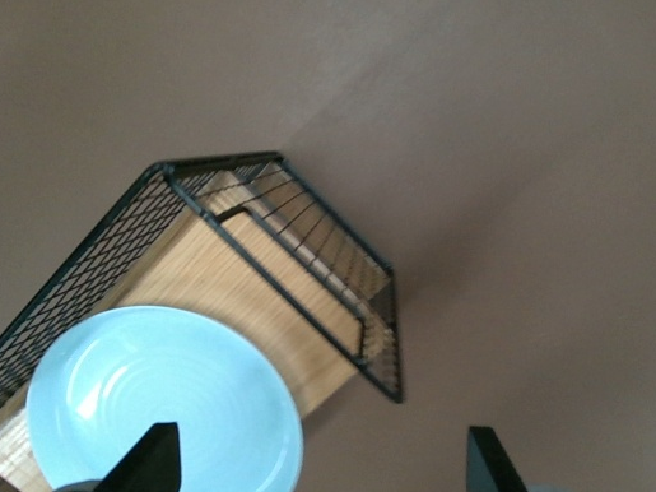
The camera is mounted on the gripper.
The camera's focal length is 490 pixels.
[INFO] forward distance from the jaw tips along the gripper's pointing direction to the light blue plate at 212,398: 0.152 m
